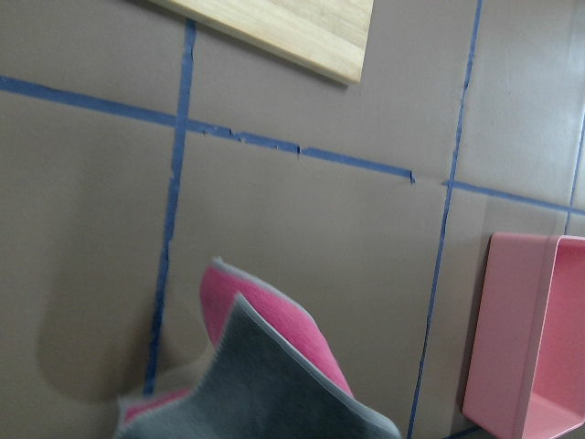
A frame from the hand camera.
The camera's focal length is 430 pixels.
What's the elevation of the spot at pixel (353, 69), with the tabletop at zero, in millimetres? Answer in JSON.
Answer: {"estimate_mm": 15}
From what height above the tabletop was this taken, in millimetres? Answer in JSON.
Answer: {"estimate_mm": 359}
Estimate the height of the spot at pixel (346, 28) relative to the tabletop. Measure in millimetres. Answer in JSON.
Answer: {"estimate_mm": 15}
